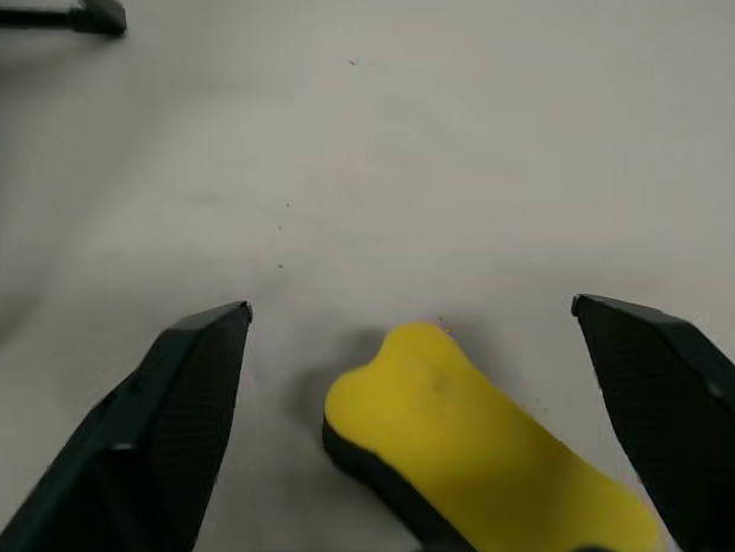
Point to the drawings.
not in frame
please estimate depth for the spot at pixel (538,484)
9.4 cm
Give me the range from the camera to the yellow eraser at (476,458).
10.5 cm
